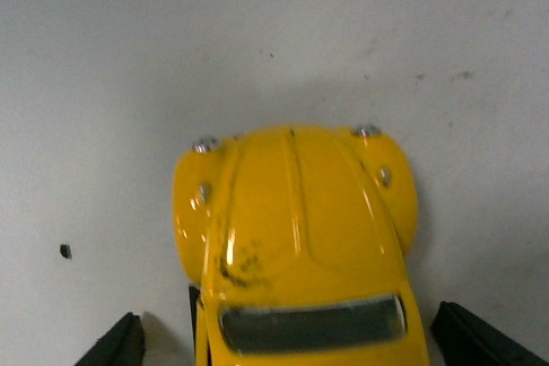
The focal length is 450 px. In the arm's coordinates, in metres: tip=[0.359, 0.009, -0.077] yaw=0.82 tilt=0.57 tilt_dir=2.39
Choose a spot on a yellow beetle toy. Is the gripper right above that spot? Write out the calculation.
Yellow beetle toy: at (307, 304)
Spot straight below the gripper: (268, 319)
Offset right in the image ≈ 0.005 m
Offset up in the image ≈ 0.006 m
Image right, in the arm's axes = (cos(yaw), sin(yaw)) = (cos(0.82), sin(0.82)) = (0.682, 0.731)
Image up, in the arm's axes = (-sin(yaw), cos(yaw)) = (-0.731, 0.682)
Move = offset right × image right + offset up × image up = 0.005 × (0.682, 0.731) + 0.006 × (-0.731, 0.682) = (-0.001, 0.008) m
Target = tip + move = (0.359, 0.009) + (-0.001, 0.008) = (0.358, 0.017) m
Length of the move = √((-0.001)² + 0.008²) = 0.008 m
Lined up (within 0.02 m)? 0.008 < 0.02, so yes
